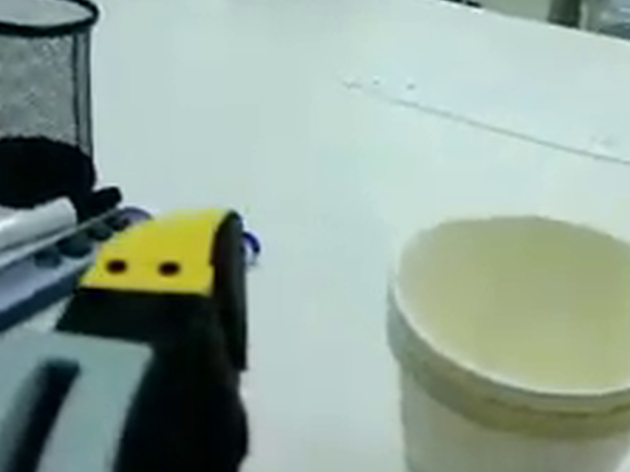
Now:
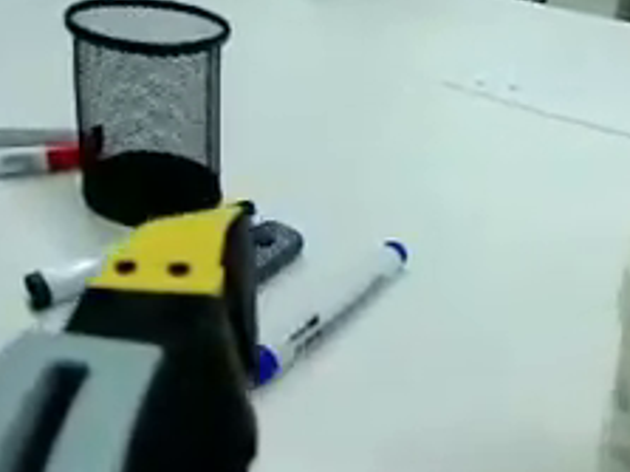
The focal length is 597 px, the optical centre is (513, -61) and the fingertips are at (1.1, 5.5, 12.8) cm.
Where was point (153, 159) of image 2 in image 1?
[33, 143]
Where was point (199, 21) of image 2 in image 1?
[71, 6]
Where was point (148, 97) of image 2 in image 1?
[24, 80]
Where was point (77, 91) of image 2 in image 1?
out of view
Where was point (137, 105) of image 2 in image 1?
[14, 89]
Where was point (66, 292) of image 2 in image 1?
out of view
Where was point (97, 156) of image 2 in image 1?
out of view
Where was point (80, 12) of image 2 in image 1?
out of view
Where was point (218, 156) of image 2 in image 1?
[90, 140]
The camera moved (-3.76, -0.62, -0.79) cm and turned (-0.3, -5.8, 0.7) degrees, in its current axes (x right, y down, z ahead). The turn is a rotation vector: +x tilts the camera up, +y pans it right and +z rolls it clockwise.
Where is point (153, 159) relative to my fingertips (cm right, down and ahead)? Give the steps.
Match in image 1: (33, 143)
Lens distortion: too large to triangulate
Estimated depth ≈ 22.6 cm
Right of the camera ≈ -16.6 cm
Down from the camera ≈ 10.2 cm
From the fingertips = (right, down, depth) - fingertips = (-16.6, 10.2, 22.6) - (1.1, 5.5, 12.8) = (-17.7, 4.7, 9.8) cm
Is that point where the fingertips would close? no
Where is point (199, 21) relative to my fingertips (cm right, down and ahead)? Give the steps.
Match in image 1: (71, 6)
Lens distortion: too large to triangulate
Estimated depth ≈ 29.2 cm
Right of the camera ≈ -17.2 cm
Down from the camera ≈ 4.5 cm
From the fingertips = (right, down, depth) - fingertips = (-17.2, 4.5, 29.2) - (1.1, 5.5, 12.8) = (-18.3, -1.0, 16.4) cm
Is that point where the fingertips would close? no
